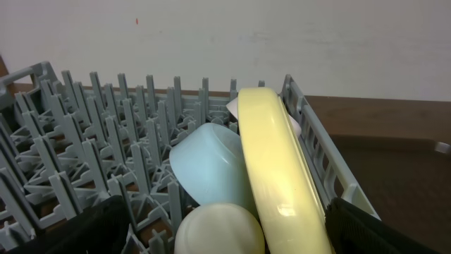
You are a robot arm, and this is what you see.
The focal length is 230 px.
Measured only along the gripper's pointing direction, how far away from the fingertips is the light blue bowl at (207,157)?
Close to 9.8 cm.
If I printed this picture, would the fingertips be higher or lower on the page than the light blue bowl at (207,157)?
In the picture, the fingertips appear lower than the light blue bowl at (207,157).
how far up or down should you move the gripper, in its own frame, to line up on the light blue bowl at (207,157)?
It's 4.0 cm down.
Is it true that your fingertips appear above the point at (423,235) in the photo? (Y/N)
Y.
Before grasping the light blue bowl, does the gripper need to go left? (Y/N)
Y
